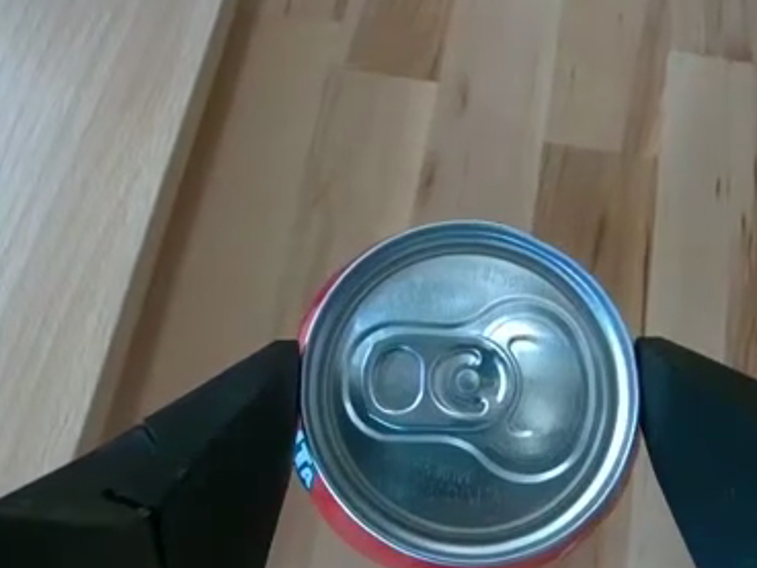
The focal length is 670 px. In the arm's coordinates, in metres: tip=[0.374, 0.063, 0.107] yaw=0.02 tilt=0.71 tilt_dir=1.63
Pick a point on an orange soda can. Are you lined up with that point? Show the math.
Orange soda can: at (468, 396)
Spot straight below the gripper: (474, 373)
Offset right in the image: about -0.001 m
Offset up in the image: about -0.004 m
Image right, in the arm's axes = (cos(yaw), sin(yaw)) = (cos(0.02), sin(0.02)) = (1.000, 0.020)
Image up, in the arm's axes = (-sin(yaw), cos(yaw)) = (-0.020, 1.000)
Move = offset right * image right + offset up * image up = -0.001 * (1.000, 0.020) + (-0.004) * (-0.020, 1.000) = (-0.001, -0.004) m
New position = tip + move = (0.374, 0.063) + (-0.001, -0.004) = (0.373, 0.059) m
Distance to move = sqrt((-0.001)^2 + (-0.004)^2) = 0.004 m
Lined up (within 0.02 m)? 0.004 < 0.02, so yes
